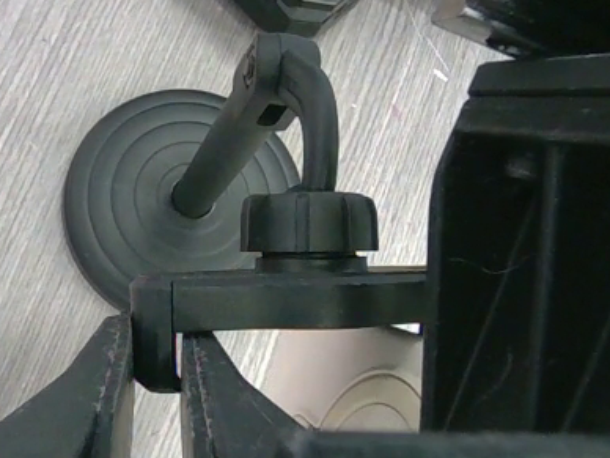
Is the spot at column 472, row 310 in front of the spot at column 379, row 44, as seen from the camera?

Yes.

What's the camera's distance to the spot at column 115, row 199 (mm)? Digits only.

295

What's the range from the camera to the spot at column 80, row 359 (mm)? Digits only.

111

Depth of the spot at column 24, row 217 from the viewer (mm)? Digits only.

290

Find the distance between the spot at column 135, row 217 and the camera. Measure in mm. Digits only.

297

Estimate how far from the lens the spot at column 74, row 125 is. Measure in mm. Digits only.

308

